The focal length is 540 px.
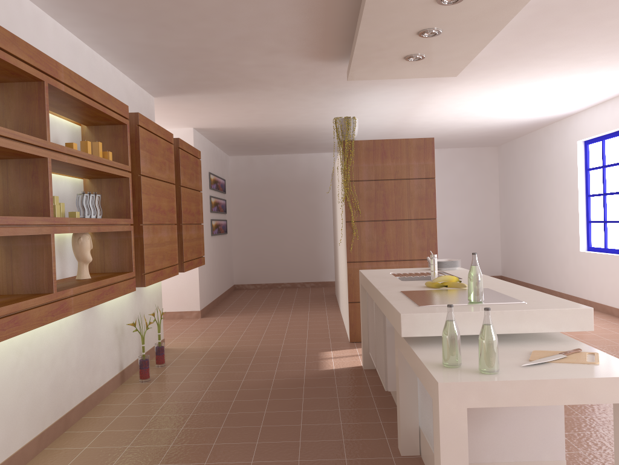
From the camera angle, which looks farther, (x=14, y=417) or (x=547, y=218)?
(x=547, y=218)

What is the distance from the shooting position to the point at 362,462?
2669 millimetres

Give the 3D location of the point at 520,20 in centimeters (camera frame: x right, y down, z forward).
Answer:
(141, -141, 358)

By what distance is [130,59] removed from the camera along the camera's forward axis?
161 inches

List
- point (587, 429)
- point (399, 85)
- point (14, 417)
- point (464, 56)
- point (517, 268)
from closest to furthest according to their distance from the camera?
point (14, 417)
point (587, 429)
point (464, 56)
point (399, 85)
point (517, 268)

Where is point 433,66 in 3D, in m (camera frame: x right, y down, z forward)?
(0.95, -1.26, 4.10)

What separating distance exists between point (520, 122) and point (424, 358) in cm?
619

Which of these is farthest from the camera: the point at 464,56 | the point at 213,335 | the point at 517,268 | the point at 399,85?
the point at 517,268

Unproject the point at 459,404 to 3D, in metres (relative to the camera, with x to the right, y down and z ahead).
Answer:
(0.51, 0.58, 1.82)

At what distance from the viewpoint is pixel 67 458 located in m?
2.84

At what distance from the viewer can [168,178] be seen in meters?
4.37

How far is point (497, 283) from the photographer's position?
3247 mm

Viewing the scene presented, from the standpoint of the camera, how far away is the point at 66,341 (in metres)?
3.29

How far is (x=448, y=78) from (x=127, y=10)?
2975 mm

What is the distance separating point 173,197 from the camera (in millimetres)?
4500

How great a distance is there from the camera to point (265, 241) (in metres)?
10.0

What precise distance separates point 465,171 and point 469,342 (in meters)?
8.06

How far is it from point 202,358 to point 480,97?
397 centimetres

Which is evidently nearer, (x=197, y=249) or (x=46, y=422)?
(x=46, y=422)

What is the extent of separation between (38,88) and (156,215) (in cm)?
169

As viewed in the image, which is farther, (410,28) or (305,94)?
(305,94)

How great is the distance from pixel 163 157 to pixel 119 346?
152 centimetres

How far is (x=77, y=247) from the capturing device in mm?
3011
